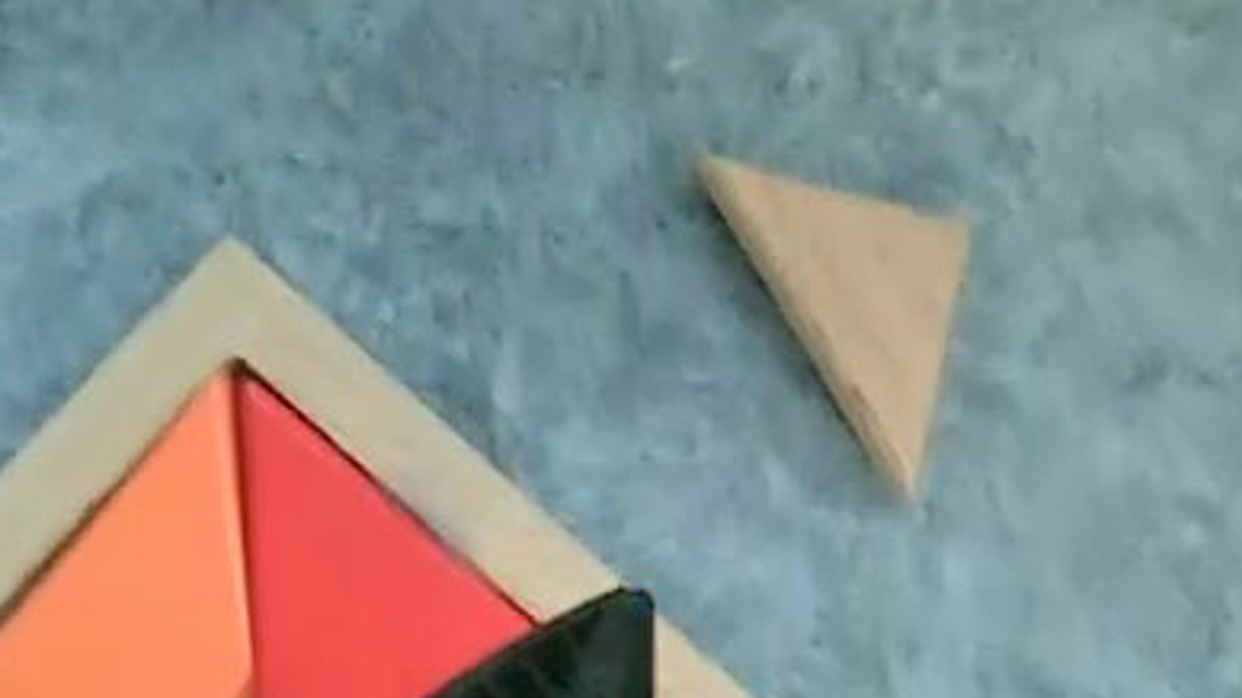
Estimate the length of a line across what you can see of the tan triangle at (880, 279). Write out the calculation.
True size ≈ 2.5 cm
Edges: (796, 332), (965, 228)
Apparent size = √((965 − 796)² + (332 − 228)²) = 198 px
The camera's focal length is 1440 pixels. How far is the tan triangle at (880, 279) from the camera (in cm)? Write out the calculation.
Distance = focal length × true size / apparent size = 1440 × 2.5 / 198 = 18.2 cm
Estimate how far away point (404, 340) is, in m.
0.176
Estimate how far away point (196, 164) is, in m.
0.175
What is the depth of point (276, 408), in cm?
16.4
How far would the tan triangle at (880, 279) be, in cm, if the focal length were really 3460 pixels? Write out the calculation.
Distance = focal length × true size / apparent size = 3460 × 2.5 / 198 = 43.7 cm
